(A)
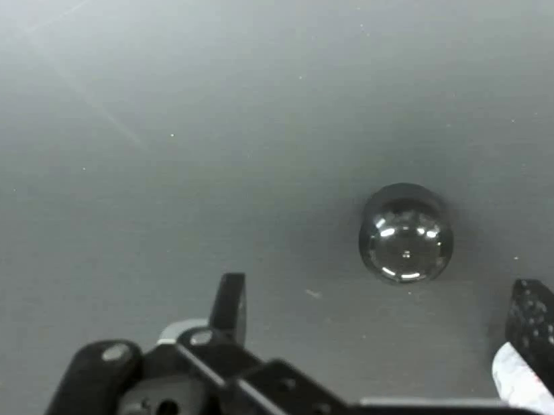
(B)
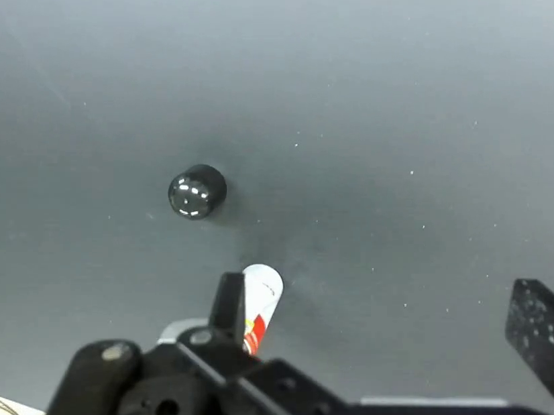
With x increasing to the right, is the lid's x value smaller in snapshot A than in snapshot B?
no

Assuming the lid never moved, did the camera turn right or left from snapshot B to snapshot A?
left

